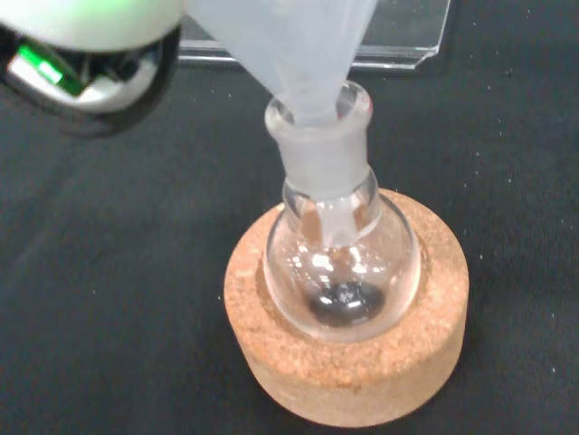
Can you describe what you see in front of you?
A clear glass round-bottom flask sits on a cork ring, with a translucent funnel in its neck. They stand on a dark surface, with the edge of a clear plastic-looking sheet or tray behind them. Part of a white device with a green light shows at the upper left.

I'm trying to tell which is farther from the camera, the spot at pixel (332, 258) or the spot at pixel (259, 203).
The spot at pixel (259, 203).

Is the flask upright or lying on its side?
The flask is standing upright.

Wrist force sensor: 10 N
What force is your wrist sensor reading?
10 N

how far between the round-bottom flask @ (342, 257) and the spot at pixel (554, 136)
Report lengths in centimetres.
Roughly 14.2 centimeters.

